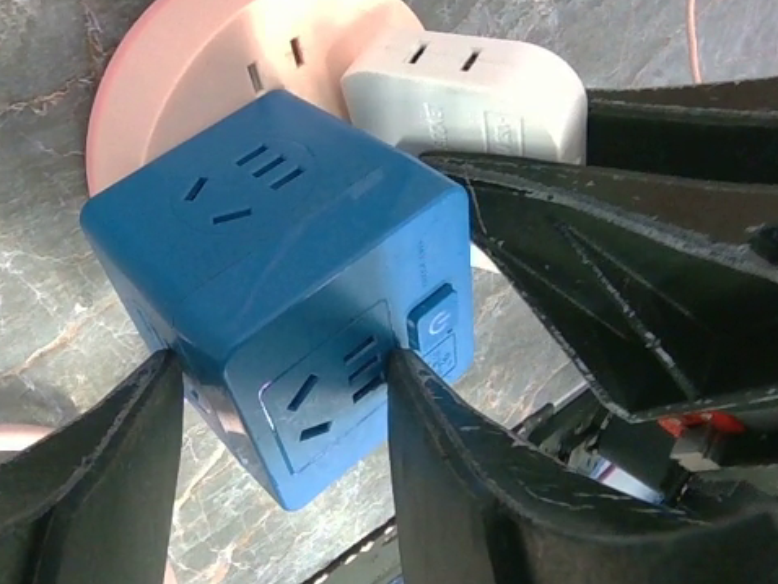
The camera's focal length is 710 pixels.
Input: If a scanner bar swept this photo starting at its right side, which would it pass over later, the blue cube plug or the white adapter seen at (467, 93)?
Output: The blue cube plug.
Input: Suppose the image is rotated so its left edge becomes the top edge. Would the blue cube plug be below or above the white adapter?
Output: Above.
